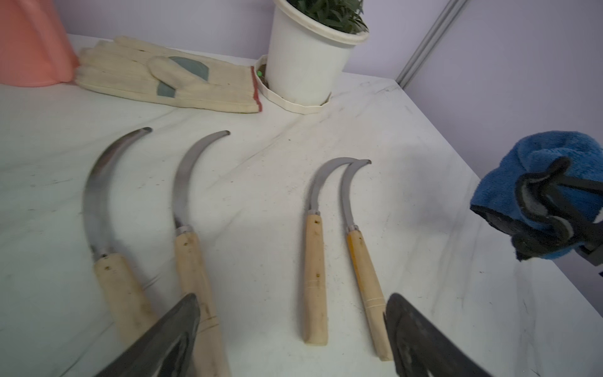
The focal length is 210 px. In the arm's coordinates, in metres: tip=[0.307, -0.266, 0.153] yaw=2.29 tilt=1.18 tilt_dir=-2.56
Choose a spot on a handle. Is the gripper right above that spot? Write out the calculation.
Handle: at (371, 293)
Where the gripper would land: (250, 340)
Gap right in the picture ≈ 0.127 m
Gap up in the picture ≈ 0.042 m
Picture right, in the arm's axes = (cos(yaw), sin(yaw)) = (cos(2.29), sin(2.29)) = (-0.659, 0.752)
Picture up, in the arm's axes = (-sin(yaw), cos(yaw)) = (-0.752, -0.659)
Move = gap right * picture right + gap up * picture up = 0.127 * (-0.659, 0.752) + 0.042 * (-0.752, -0.659) = (-0.115, 0.068) m
Target = tip + move = (0.307, -0.266) + (-0.115, 0.068) = (0.192, -0.198) m
Distance to move = sqrt((-0.115)^2 + 0.068^2) = 0.134 m
Lined up (within 0.02 m)? 0.134 >= 0.02, so no
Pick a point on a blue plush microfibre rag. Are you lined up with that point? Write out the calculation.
Blue plush microfibre rag: at (539, 148)
Where the gripper would land: (250, 340)
Gap right in the picture ≈ 0.291 m
Gap up in the picture ≈ 0.167 m
Picture right, in the arm's axes = (cos(yaw), sin(yaw)) = (cos(2.29), sin(2.29)) = (-0.659, 0.752)
Picture up, in the arm's axes = (-sin(yaw), cos(yaw)) = (-0.752, -0.659)
Move = gap right * picture right + gap up * picture up = 0.291 * (-0.659, 0.752) + 0.167 * (-0.752, -0.659) = (-0.317, 0.109) m
Target = tip + move = (0.307, -0.266) + (-0.317, 0.109) = (-0.010, -0.157) m
Distance to move = sqrt((-0.317)^2 + 0.109^2) = 0.335 m
Lined up (within 0.02 m)? 0.335 >= 0.02, so no
